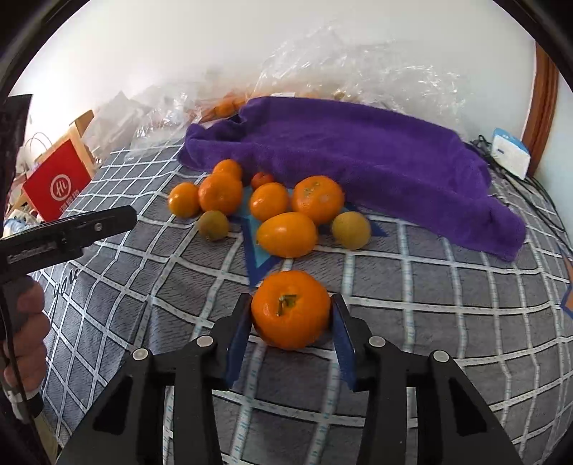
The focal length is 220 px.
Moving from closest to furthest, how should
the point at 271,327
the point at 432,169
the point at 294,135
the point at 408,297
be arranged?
the point at 271,327, the point at 408,297, the point at 432,169, the point at 294,135

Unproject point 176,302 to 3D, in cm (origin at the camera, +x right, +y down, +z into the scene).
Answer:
(-7.7, 3.9, 13.1)

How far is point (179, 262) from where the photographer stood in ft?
0.497

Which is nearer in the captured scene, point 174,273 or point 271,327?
point 271,327

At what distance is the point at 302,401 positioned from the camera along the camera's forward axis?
0.297 ft

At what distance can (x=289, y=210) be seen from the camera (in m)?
0.169

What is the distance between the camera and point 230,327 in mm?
84

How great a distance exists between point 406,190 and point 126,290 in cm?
23.7

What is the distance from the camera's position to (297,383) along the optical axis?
0.098 meters

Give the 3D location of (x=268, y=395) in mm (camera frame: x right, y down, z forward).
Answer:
(-11, 78, 94)

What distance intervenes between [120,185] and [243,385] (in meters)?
0.317

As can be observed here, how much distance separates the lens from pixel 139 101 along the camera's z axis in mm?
478

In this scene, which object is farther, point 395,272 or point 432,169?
point 432,169

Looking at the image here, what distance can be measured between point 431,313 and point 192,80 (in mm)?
667

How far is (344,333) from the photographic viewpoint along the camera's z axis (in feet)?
0.270

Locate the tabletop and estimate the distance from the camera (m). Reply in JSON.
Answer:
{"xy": [447, 286], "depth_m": 0.128}

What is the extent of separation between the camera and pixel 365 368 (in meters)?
0.065

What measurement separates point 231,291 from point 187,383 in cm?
8.7

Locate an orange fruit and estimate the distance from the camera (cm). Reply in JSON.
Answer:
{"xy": [290, 309], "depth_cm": 9.1}
